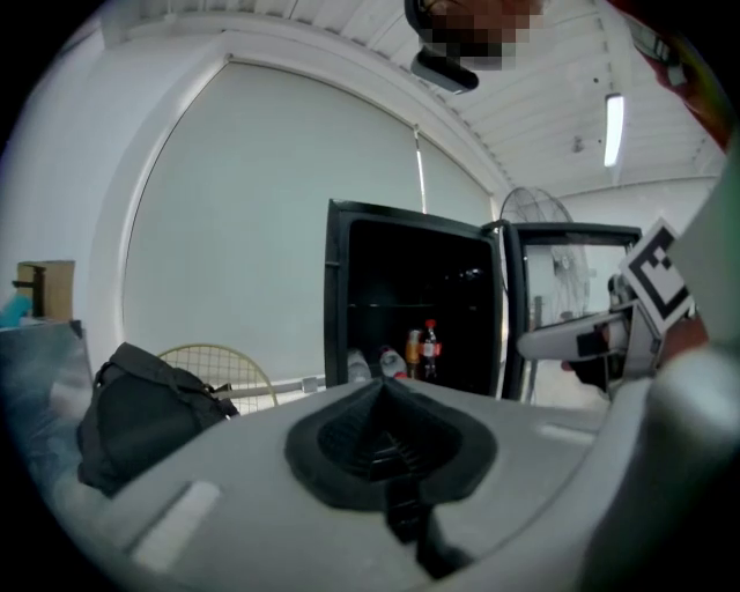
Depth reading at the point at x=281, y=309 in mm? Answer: 745
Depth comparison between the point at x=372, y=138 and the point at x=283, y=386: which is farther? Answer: point at x=372, y=138
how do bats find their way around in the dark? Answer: many bats use echolocation, making high-pitched calls and listening for the echoes.
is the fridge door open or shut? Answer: the fridge door is wide open.
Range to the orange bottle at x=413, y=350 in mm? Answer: 569
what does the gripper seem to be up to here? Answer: it looks like it's being used to get a drink from a small fridge or put one in.
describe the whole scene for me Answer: a fisheye view shows a small black fridge with a few bottles inside, in front of a big pale blind. a dark backpack and a racket sit off to the left, and a fan stands behind on the right. part of a person shows at the top, and there's a black and white square marker on the right.
